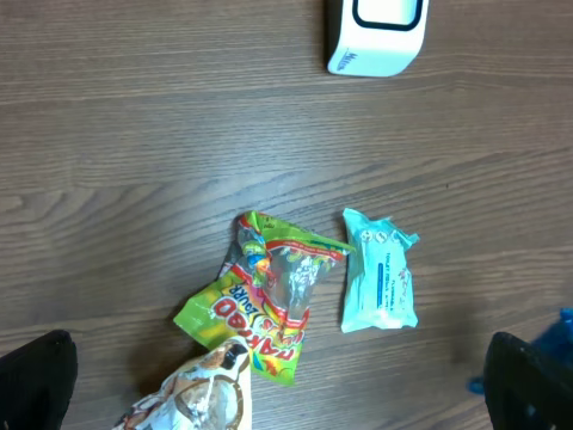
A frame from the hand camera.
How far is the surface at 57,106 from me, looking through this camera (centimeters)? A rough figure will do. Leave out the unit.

37

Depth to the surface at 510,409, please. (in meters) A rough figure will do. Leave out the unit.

0.08

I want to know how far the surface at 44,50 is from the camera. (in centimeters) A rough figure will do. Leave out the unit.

37

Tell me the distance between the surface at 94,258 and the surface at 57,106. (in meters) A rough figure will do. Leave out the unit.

0.15

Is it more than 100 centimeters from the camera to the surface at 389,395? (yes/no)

No.

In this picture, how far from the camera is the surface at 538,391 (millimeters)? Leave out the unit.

71

